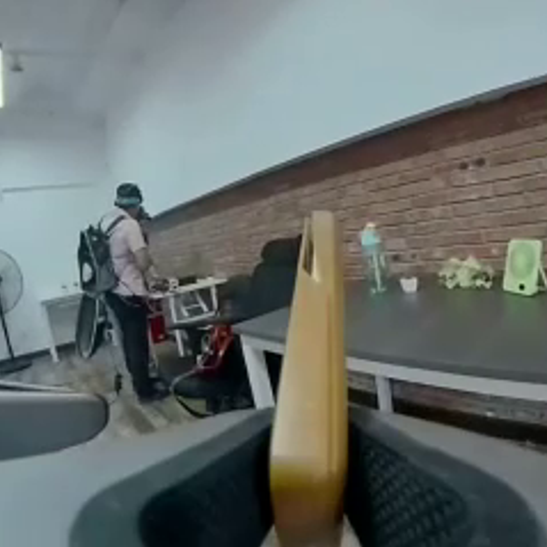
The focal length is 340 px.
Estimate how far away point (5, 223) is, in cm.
336.4
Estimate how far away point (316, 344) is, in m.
0.103
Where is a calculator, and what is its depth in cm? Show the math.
Pixel: (310, 378)
Opposite edges: (278, 392), (346, 392)
Apparent span = 346 - 278 = 68 px
True span ≈ 1.9 cm
Distance from the camera = focal length * true span / apparent span = 340 * 1.9 / 68 = 9.5 cm
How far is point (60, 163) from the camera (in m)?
3.909
